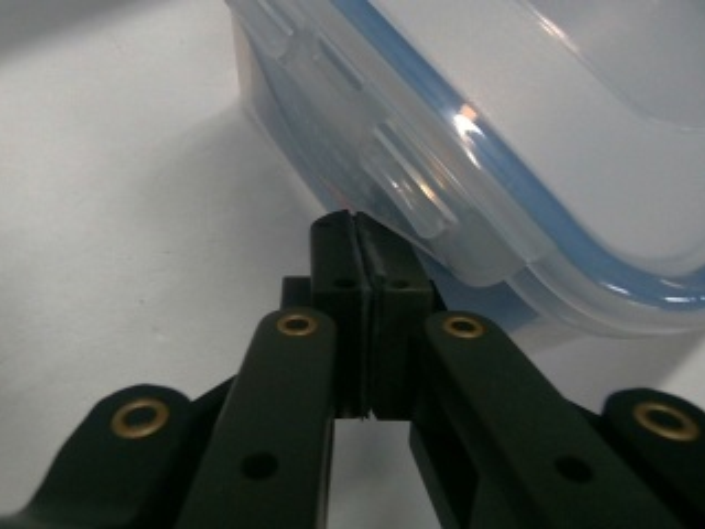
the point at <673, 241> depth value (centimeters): 15.2
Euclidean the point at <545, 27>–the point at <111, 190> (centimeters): 16.2
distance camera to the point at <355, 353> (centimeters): 8.3
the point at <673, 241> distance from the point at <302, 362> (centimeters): 13.6
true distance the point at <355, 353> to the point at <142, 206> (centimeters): 8.0
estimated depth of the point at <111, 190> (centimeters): 12.8
